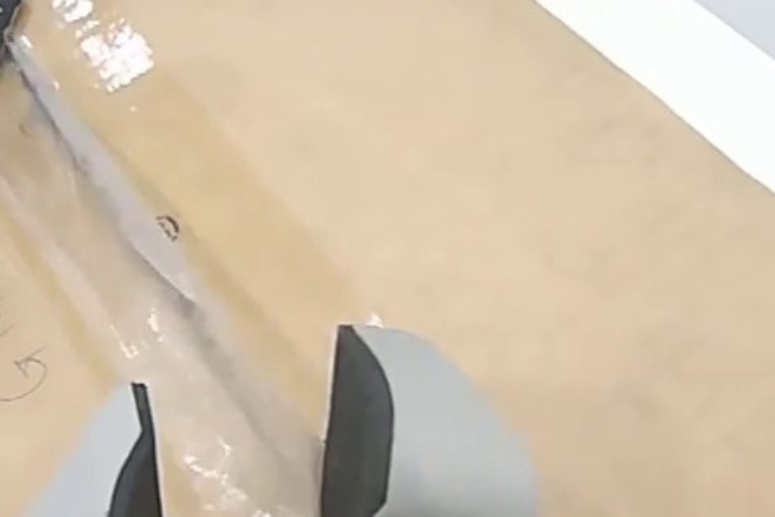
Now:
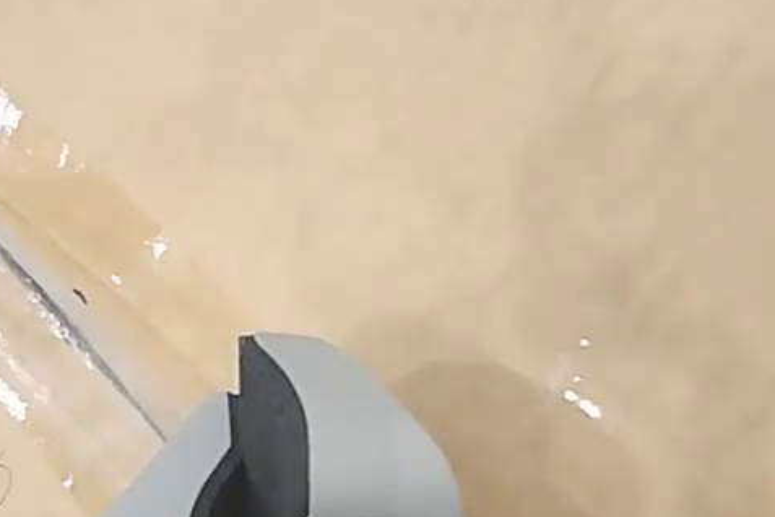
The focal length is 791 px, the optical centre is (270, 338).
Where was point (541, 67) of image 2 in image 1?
[624, 202]
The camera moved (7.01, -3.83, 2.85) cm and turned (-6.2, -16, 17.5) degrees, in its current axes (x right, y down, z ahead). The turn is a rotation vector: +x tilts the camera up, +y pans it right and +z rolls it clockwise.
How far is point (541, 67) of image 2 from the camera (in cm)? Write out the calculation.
Match in image 1: (624, 202)
Lens distortion: small
Without the rotation = (624, 202) rotated by (6.2, 16, -17.5) degrees = (862, -84)
Parallax in x = 862 - 541 = 321 px
Pixels from centre = 862 - 270 = 592 px
Depth = (focal length * move right - pixels from centre * move ahead) / parallax = (791 * 7.01 - 592 * 2.85) / 321 = (5544.91 - 1687.2) / 321 = 3857.71 / 321 = 12.0 cm
